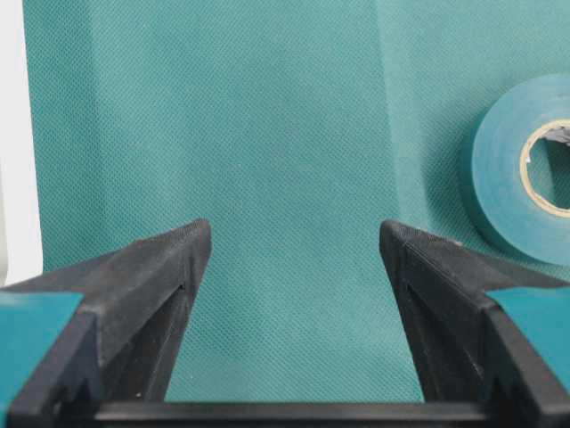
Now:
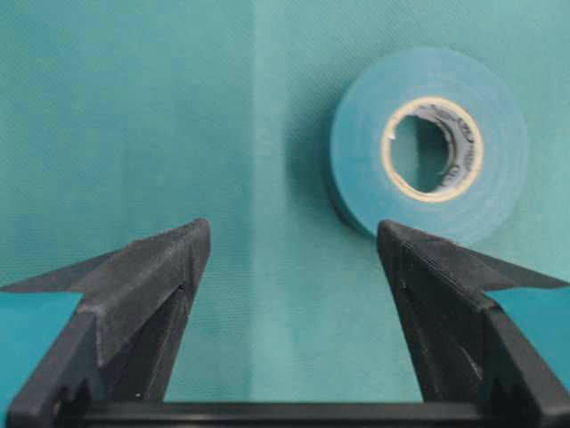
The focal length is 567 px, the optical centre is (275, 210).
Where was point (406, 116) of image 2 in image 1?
[537, 139]
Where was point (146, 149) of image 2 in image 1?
[301, 195]
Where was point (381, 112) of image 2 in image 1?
[515, 139]
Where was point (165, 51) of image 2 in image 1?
[309, 108]
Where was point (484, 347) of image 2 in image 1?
on the gripper
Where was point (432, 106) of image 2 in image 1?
[561, 128]
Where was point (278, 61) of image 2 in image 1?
[409, 103]
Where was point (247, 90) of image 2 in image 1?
[384, 133]
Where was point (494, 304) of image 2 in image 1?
on the gripper
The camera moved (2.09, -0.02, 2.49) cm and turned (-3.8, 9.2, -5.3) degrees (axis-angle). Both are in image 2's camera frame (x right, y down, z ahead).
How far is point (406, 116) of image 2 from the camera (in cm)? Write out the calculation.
In image 1: (537, 139)
Lens distortion: small
With the camera's turn undone = (537, 139) rotated by (3.8, -9.2, 5.3) degrees = (442, 125)
Parallax in x = 442 - 406 = 36 px
Pixels from centre = 442 - 275 = 167 px
Depth = (focal length * move right - pixels from centre * move ahead) / parallax = (567 * 2.09 - 167 * 2.49) / 36 = (1185.03 - 415.83) / 36 = 769.2 / 36 = 21.4 cm
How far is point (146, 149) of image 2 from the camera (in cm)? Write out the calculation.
In image 1: (301, 195)
Lens distortion: small
With the camera's turn undone = (301, 195) rotated by (3.8, -9.2, 5.3) degrees = (213, 155)
Parallax in x = 213 - 146 = 67 px
Pixels from centre = 213 - 275 = -62 px
Depth = (focal length * move right - pixels from centre * move ahead) / parallax = (567 * 2.09 - (-62) * 2.49) / 67 = (1185.03 - (-154.38)) / 67 = 1339.41 / 67 = 20.0 cm
